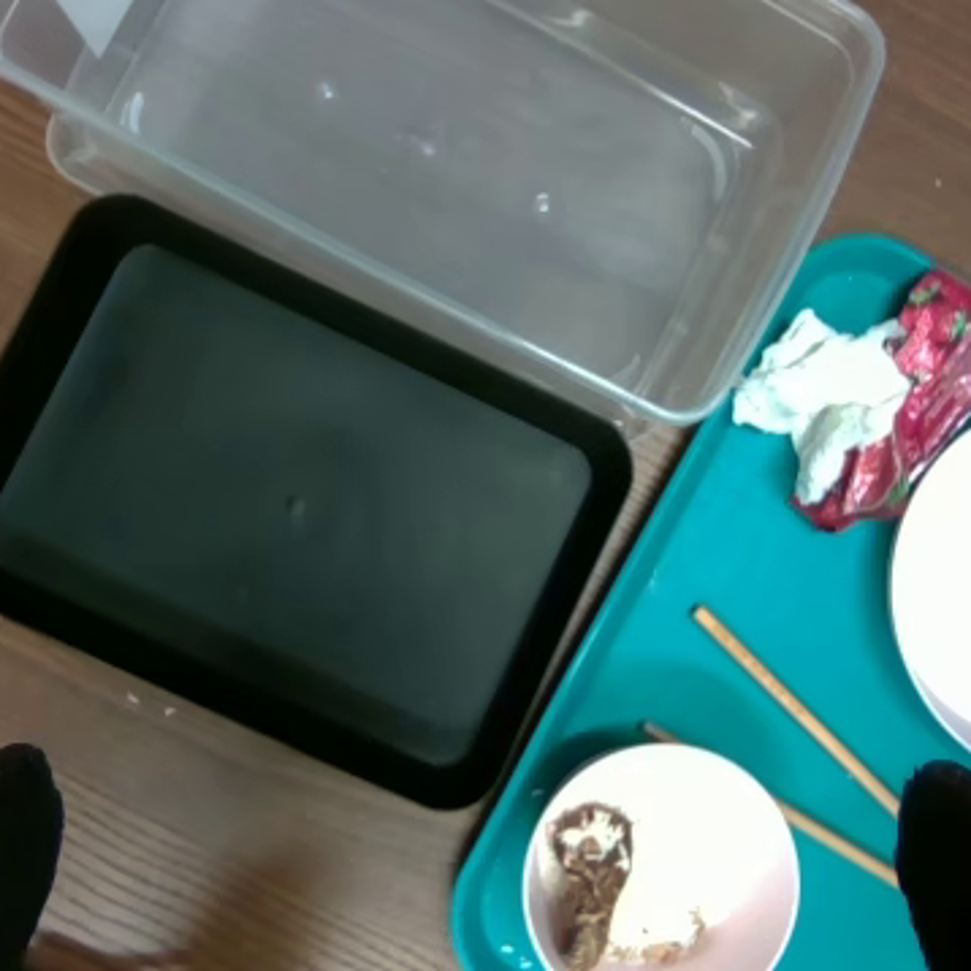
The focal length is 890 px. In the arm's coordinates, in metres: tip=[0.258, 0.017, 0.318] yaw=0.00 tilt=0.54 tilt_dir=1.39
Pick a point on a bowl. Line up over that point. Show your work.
Bowl: at (711, 836)
Spot straight below the gripper: (405, 604)
Error right in the picture ≈ 0.141 m
Error up in the picture ≈ -0.103 m
Picture right, in the arm's axes = (cos(yaw), sin(yaw)) = (cos(0.00), sin(0.00)) = (1.000, 0.000)
Picture up, in the arm's axes = (-sin(yaw), cos(yaw)) = (0.000, 1.000)
Move = error right * picture right + error up * picture up = 0.141 * (1.000, 0.000) + (-0.103) * (0.000, 1.000) = (0.141, -0.103) m
New position = tip + move = (0.258, 0.017) + (0.141, -0.103) = (0.399, -0.086) m
Length of the move = sqrt(0.141^2 + (-0.103)^2) = 0.175 m
Already lined up (within 0.02 m)? 0.175 >= 0.02, so no
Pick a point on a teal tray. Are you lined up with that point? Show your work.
Teal tray: at (730, 551)
Spot straight below the gripper: (405, 604)
Error right in the picture ≈ 0.159 m
Error up in the picture ≈ 0.026 m
Picture right, in the arm's axes = (cos(yaw), sin(yaw)) = (cos(0.00), sin(0.00)) = (1.000, 0.000)
Picture up, in the arm's axes = (-sin(yaw), cos(yaw)) = (0.000, 1.000)
Move = error right * picture right + error up * picture up = 0.159 * (1.000, 0.000) + 0.026 * (0.000, 1.000) = (0.159, 0.026) m
New position = tip + move = (0.258, 0.017) + (0.159, 0.026) = (0.417, 0.043) m
Length of the move = sqrt(0.159^2 + 0.026^2) = 0.161 m
Lined up (within 0.02 m)? 0.161 >= 0.02, so no
